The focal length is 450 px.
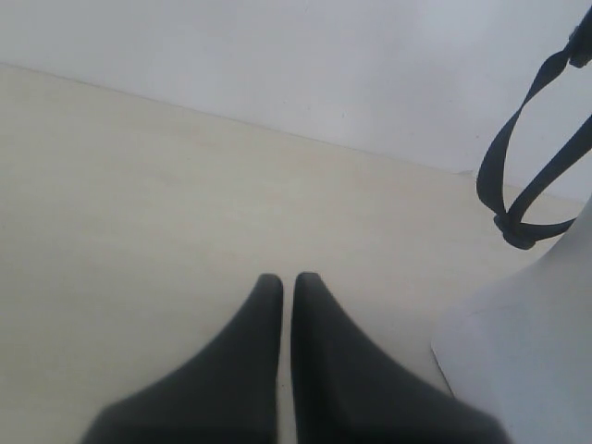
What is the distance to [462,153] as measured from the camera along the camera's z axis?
27.85 inches

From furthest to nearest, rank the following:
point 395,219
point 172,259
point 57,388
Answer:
point 395,219
point 172,259
point 57,388

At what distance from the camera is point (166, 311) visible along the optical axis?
340 millimetres

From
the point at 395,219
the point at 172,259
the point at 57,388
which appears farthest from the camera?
the point at 395,219

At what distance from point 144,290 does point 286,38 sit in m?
0.386

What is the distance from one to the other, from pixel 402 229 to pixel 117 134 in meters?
0.352

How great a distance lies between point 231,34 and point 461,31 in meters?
0.297

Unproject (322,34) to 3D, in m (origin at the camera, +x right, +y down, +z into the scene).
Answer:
(0.036, -0.216, 0.591)

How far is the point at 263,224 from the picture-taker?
46.4 centimetres

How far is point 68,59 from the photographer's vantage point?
0.611m

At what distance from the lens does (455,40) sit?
0.600m

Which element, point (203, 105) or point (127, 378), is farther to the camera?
point (203, 105)

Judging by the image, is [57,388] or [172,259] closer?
[57,388]

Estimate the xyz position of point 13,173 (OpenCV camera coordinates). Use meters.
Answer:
(-0.262, -0.026, 0.429)

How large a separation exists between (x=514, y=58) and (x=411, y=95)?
0.475 feet

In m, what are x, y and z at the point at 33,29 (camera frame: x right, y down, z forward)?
(-0.334, -0.220, 0.588)

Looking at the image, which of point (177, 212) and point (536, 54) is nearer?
point (177, 212)

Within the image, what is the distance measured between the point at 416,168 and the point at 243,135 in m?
0.263

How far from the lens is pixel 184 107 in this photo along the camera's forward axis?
647 mm

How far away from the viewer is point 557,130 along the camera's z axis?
2.296ft

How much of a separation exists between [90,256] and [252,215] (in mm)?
161

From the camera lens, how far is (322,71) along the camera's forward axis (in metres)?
0.620

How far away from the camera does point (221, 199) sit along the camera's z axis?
1.575 feet
